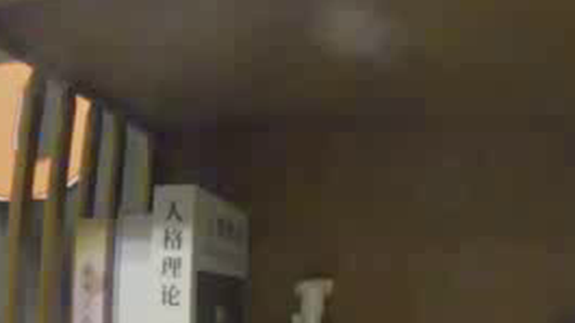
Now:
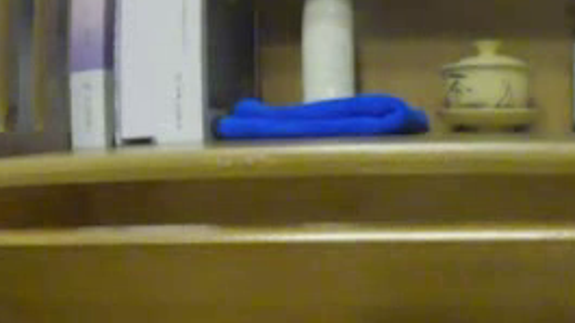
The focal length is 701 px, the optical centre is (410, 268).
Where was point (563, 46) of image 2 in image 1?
out of view
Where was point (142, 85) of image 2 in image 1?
out of view
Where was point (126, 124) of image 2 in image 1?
out of view
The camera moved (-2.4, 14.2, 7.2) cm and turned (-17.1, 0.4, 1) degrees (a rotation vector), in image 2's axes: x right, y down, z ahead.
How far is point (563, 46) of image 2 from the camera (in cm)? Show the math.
Same point in image 1: out of view, so can't triangulate
Depth by eye ≈ 59.2 cm
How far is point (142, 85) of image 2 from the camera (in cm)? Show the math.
Same point in image 1: out of view, so can't triangulate
Depth by eye ≈ 45.9 cm
